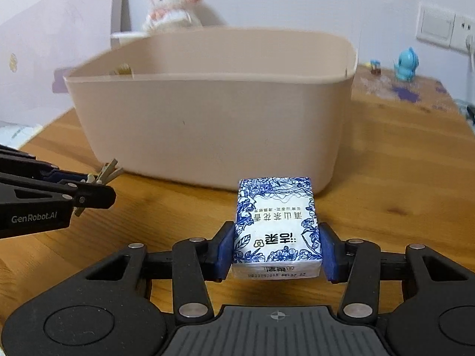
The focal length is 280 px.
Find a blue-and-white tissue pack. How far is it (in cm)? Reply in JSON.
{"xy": [277, 224], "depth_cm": 13.5}
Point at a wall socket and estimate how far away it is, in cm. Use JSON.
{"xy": [468, 30], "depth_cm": 48.4}
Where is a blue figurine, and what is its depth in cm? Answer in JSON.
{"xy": [406, 65], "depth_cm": 52.0}
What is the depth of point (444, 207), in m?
0.248
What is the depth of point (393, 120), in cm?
39.0
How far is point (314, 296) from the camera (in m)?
0.180
